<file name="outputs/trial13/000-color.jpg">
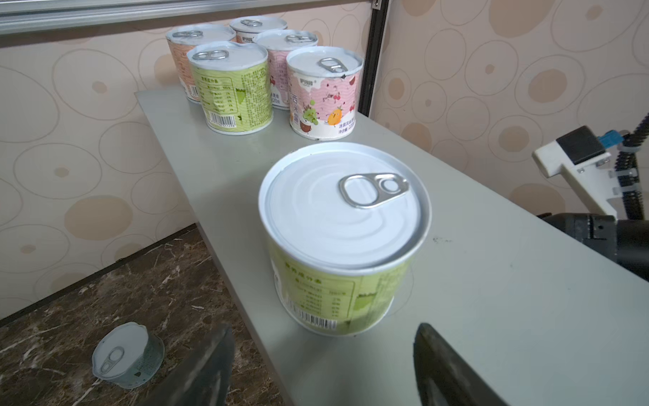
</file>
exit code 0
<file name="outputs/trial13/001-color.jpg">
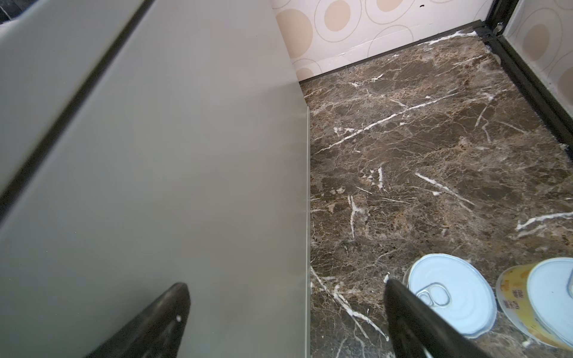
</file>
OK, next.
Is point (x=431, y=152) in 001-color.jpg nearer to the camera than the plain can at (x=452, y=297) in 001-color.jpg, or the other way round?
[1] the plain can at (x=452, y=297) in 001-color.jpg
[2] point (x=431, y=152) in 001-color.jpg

1

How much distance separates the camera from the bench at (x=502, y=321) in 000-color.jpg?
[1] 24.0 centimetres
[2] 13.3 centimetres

2

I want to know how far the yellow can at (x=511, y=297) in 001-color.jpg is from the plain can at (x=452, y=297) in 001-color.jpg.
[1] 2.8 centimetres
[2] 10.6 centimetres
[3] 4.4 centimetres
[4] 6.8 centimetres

4

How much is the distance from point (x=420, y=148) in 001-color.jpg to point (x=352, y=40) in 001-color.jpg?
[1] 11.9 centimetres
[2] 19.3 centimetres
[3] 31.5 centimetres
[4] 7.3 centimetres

3

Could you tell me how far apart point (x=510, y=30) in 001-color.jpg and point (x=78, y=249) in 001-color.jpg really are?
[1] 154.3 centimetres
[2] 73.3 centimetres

2

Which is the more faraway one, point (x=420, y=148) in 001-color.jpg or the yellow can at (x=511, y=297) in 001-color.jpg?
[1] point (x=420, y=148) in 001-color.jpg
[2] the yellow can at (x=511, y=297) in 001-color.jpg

1

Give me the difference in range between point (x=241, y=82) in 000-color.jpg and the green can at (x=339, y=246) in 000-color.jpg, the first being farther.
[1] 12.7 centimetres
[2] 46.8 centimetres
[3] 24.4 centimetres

1

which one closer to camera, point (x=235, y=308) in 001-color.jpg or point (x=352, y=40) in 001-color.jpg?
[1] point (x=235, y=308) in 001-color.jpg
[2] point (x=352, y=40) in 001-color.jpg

1

